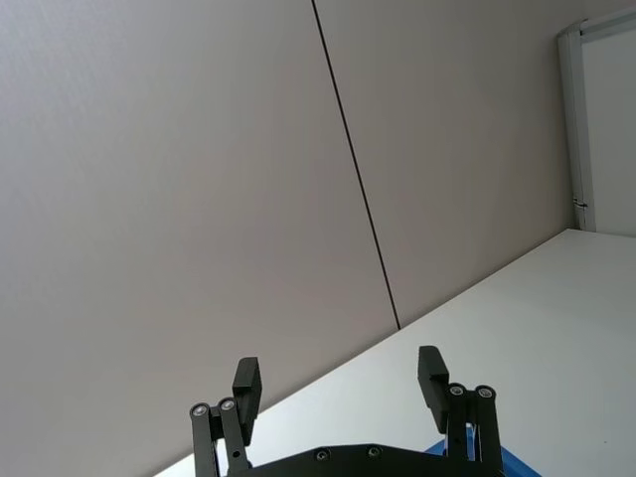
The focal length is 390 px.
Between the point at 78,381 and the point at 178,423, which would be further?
the point at 178,423

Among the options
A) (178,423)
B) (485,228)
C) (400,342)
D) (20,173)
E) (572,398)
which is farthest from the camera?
(485,228)

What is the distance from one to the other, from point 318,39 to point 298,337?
15.49 inches

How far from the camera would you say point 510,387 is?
442mm

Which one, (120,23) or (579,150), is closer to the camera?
(120,23)

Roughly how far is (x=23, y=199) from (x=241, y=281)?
0.243 metres

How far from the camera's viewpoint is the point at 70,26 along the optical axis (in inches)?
15.09

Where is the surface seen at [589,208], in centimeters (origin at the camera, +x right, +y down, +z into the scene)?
(49.2, -4.5, 70.7)

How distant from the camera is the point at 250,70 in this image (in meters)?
0.465

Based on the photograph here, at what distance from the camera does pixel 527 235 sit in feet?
2.362

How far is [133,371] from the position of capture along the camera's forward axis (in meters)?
0.450

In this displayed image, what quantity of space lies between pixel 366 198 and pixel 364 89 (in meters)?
0.148

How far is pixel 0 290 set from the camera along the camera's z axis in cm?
38.4

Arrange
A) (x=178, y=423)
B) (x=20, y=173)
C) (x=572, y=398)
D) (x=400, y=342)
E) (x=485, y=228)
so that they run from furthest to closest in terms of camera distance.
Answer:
(x=485, y=228) → (x=400, y=342) → (x=178, y=423) → (x=572, y=398) → (x=20, y=173)

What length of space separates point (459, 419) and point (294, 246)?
1.286ft

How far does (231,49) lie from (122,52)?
0.115m

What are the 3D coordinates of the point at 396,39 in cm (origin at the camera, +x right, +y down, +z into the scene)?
(10.6, -27.0, 54.2)

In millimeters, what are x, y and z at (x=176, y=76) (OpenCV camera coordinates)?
(-158, -173, 430)

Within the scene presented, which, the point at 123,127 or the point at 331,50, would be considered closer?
the point at 123,127

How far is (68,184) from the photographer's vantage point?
0.398 m

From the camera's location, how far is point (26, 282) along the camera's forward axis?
393mm

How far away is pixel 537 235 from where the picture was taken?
732 mm

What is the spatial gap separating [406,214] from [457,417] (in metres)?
0.470
